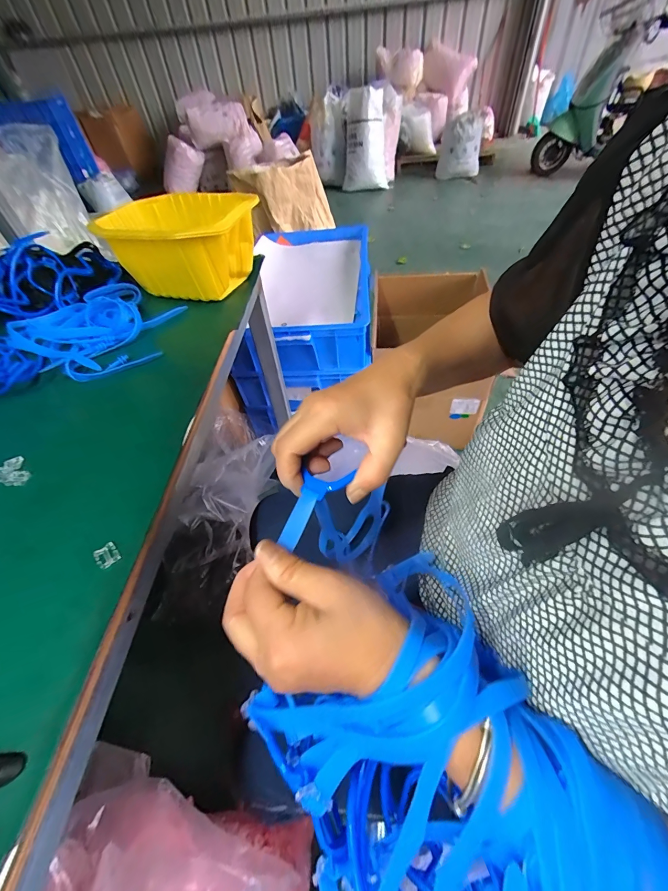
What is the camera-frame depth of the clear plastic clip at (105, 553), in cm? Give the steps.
Edges: (95, 563), (118, 549)
Physical size parallel to the image plane ≈ 2.3 cm
Size in the image = √((118 - 95)² + (563 - 549)²) = 27 px
Focal length ≈ 340 px
Depth = focal length · physical size / size in the image = 340 · 2.3 / 27 = 29.0 cm
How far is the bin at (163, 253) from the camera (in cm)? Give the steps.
Edges: (89, 229), (254, 230)
Physical size parallel to the image plane ≈ 27.2 cm
Size in the image = √((254 - 89)² + (230 - 229)²) = 165 px
Depth = focal length · physical size / size in the image = 340 · 27.2 / 165 = 56.0 cm
